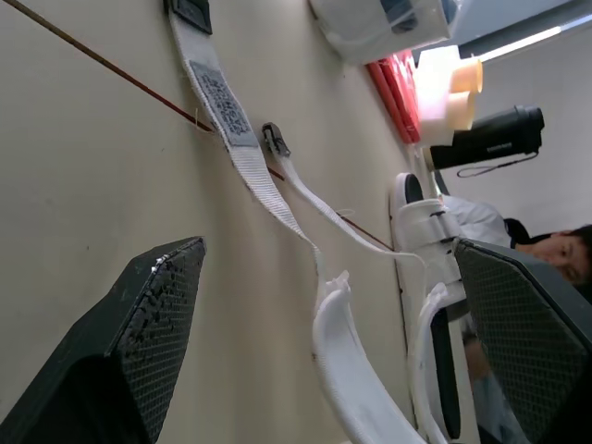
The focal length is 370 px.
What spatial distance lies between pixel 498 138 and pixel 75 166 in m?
0.67

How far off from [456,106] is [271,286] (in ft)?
1.67

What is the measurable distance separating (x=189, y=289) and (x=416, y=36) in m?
0.30

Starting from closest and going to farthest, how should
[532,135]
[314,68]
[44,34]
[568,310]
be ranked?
[568,310] < [44,34] < [314,68] < [532,135]

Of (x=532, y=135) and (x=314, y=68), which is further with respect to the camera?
(x=532, y=135)

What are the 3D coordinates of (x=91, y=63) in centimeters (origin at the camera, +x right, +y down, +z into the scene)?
(-6.2, -4.8, 10.9)

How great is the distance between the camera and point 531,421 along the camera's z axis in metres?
0.07

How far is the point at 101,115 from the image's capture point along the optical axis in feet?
0.36

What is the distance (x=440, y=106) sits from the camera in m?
0.56

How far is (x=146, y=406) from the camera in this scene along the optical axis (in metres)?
0.06

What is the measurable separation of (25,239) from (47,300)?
0.01 metres

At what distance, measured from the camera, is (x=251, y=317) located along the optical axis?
14.7 centimetres

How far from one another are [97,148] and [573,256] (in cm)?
117.4

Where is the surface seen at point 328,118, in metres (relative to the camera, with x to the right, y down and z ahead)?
(0.025, -0.081, 0.284)

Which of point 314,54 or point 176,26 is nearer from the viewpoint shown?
point 176,26

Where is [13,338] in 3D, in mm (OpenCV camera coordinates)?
(-61, 25, 78)

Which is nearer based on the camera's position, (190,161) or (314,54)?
(190,161)

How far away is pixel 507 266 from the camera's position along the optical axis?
7.6 cm

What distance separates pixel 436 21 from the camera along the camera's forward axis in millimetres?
283

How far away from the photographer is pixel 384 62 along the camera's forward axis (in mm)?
421

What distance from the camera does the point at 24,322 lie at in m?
0.08

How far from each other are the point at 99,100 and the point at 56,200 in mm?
36

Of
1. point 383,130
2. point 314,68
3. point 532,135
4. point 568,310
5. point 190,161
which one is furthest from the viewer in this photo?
point 532,135
